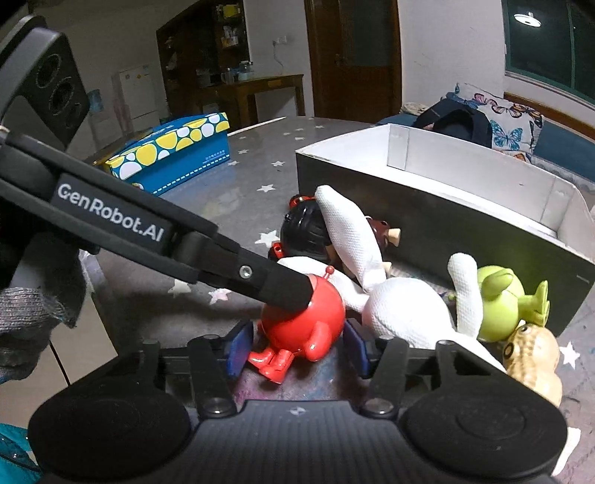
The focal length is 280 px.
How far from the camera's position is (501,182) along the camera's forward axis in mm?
268

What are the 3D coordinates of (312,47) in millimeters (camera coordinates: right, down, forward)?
(125, -1835, 1901)

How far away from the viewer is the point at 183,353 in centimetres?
8.6

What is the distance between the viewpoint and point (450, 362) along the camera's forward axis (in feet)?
0.236

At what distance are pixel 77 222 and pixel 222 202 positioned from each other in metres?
0.289

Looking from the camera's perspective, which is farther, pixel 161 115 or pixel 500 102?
pixel 161 115

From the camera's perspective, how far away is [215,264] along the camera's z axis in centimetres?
11.2

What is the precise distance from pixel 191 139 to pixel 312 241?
32.6 centimetres

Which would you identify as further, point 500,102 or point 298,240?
point 500,102

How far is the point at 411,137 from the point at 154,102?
14.339ft

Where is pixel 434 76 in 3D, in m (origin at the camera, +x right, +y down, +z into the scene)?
(0.978, -1.289, 1.480)

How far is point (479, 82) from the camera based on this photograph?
1.295 meters

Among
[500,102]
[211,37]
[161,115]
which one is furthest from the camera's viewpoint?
[161,115]

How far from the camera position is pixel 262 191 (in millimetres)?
360

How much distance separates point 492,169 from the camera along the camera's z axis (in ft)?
0.888

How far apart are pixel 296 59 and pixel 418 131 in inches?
95.88

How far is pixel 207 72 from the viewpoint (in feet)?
10.735

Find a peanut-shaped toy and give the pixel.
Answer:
(531, 357)
